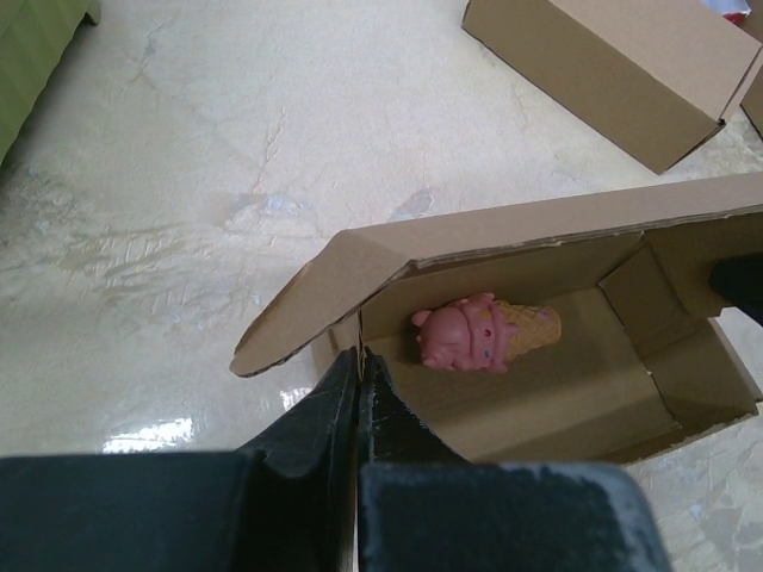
Looking at the picture, would you say the pink toy at x=478, y=333 is left or right of the cardboard box at x=656, y=72?
Answer:
left
Is the pink toy at x=478, y=333 under 20 mm wide?
Answer:
no
quick one: does the cardboard box at x=656, y=72 move right or left to get to the green tub at x=38, y=29?
Answer:
left
Tell me whether the pink toy at x=478, y=333 needs to go down or up in the image to reach the green tub at x=38, y=29.
Answer:
up
Which vertical direction in the frame gets the pink toy at x=478, y=333 over to the cardboard box at x=656, y=72?
Answer:
up
